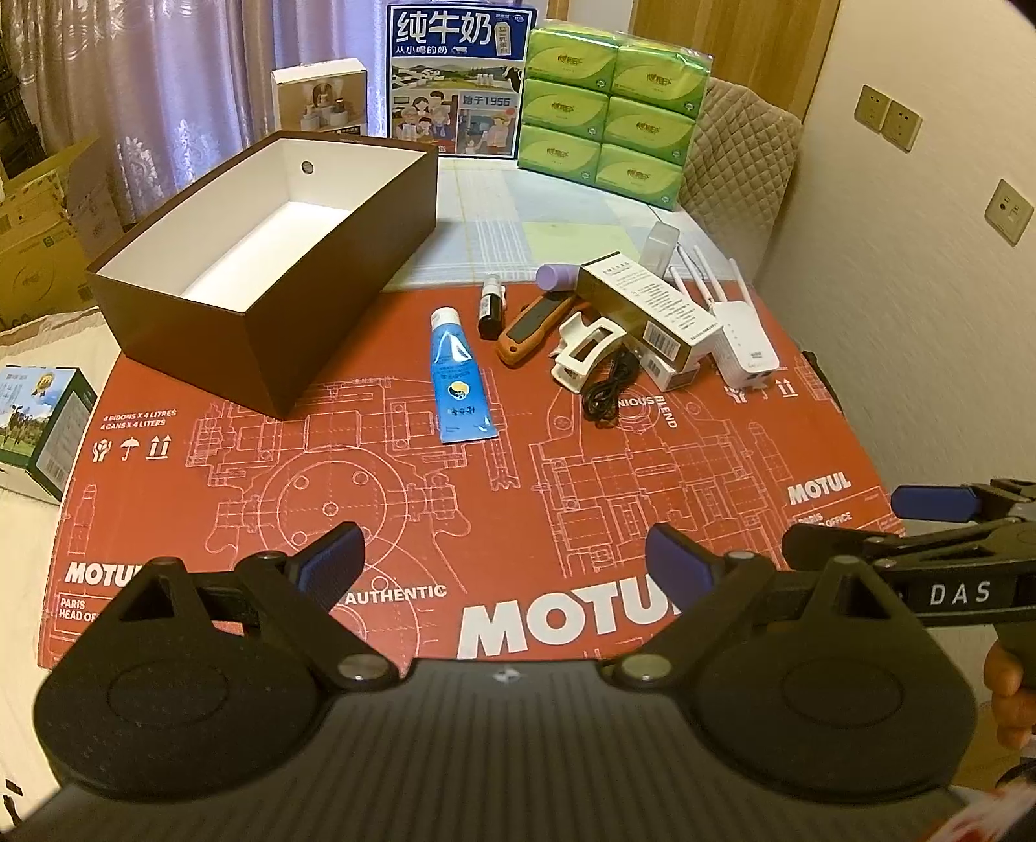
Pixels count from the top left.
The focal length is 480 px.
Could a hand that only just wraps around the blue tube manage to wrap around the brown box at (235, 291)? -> no
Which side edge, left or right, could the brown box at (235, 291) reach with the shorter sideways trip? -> left
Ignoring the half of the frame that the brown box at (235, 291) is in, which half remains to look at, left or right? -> right
